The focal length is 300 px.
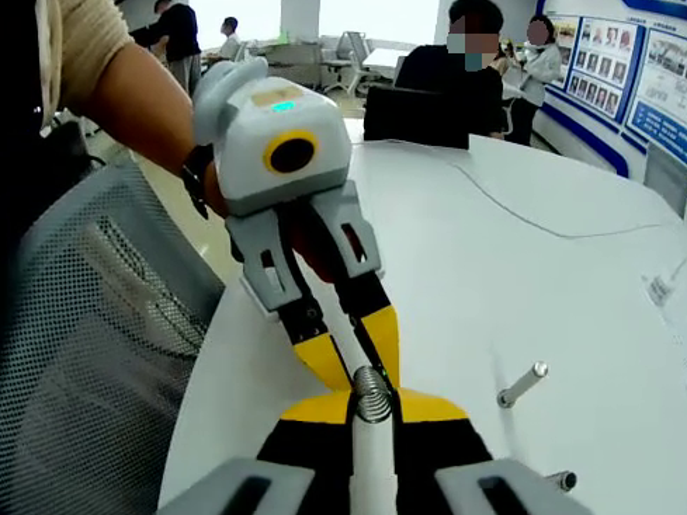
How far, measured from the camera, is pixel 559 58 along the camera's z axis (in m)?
1.431

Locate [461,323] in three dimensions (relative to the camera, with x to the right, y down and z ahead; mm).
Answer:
(109, 63, 257)

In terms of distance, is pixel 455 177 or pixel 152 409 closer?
pixel 152 409

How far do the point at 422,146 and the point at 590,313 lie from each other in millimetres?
447

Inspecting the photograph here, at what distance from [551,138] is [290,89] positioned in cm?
404.7

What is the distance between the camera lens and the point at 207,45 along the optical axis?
3.550 m

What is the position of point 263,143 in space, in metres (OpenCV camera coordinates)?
(-0.038, -0.052, 0.126)

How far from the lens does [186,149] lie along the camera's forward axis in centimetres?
22.2

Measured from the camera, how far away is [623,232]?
1.249ft

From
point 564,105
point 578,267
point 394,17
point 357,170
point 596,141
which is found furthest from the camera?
point 394,17

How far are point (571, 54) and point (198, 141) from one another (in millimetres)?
4106

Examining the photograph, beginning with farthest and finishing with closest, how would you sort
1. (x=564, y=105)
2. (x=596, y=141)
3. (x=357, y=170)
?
(x=564, y=105), (x=596, y=141), (x=357, y=170)

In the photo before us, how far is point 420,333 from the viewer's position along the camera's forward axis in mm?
250

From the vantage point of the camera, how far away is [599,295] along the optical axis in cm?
27.3

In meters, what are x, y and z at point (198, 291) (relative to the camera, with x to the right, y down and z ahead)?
(-0.141, 0.033, 0.263)

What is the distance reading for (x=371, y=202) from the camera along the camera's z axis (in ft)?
1.309

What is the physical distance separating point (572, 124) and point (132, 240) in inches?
149.96

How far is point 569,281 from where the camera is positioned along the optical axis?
0.960 ft

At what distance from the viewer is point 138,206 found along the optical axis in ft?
0.667

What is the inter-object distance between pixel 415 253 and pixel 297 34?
15.631 ft

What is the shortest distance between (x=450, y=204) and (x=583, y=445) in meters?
0.355

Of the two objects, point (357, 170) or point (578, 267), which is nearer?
point (578, 267)

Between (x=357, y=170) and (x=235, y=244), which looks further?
(x=357, y=170)
